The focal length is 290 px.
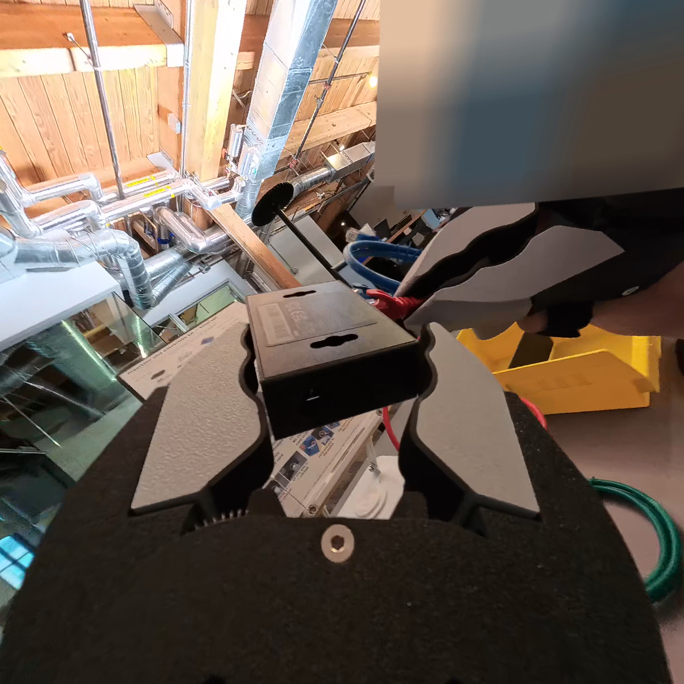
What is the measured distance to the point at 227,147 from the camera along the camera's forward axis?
10.172ft

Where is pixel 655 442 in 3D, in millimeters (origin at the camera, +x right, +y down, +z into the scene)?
(341, 109, 312)

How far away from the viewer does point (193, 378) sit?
0.090 m

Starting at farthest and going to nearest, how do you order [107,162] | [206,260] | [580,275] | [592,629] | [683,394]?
[206,260] > [107,162] > [683,394] > [580,275] > [592,629]

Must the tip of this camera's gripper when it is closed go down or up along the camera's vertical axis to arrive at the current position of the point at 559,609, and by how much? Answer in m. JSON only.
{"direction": "down", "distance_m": 0.049}

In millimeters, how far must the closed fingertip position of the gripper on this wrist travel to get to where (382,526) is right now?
102

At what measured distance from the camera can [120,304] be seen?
260.2 centimetres

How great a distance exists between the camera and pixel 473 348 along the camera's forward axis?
641 mm

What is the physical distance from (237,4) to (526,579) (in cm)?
295.5

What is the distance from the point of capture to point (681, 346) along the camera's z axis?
357mm

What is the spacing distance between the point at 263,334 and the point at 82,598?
0.074 metres

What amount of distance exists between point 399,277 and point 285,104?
190.5 cm

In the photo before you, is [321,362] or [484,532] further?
[321,362]

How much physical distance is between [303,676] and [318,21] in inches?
120.35

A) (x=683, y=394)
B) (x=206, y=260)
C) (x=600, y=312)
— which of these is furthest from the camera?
(x=206, y=260)

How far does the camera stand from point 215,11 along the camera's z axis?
1834mm

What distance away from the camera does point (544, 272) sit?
12.6 centimetres

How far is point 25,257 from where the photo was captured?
2064 mm

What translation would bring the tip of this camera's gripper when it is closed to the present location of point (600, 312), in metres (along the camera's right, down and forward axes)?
(0.142, -0.007, 0.013)

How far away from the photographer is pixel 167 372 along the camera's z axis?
20.95 inches

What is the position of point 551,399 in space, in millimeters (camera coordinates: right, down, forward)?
(301, 83, 413)

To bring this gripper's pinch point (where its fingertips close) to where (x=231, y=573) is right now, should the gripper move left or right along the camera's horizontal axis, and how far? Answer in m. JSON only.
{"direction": "left", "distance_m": 0.017}

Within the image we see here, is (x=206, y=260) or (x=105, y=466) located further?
(x=206, y=260)

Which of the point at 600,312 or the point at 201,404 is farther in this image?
the point at 600,312

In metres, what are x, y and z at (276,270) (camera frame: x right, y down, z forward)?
(-0.743, -0.816, 3.278)

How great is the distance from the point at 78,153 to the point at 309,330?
364.8 cm

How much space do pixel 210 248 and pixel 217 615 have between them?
12.361 ft
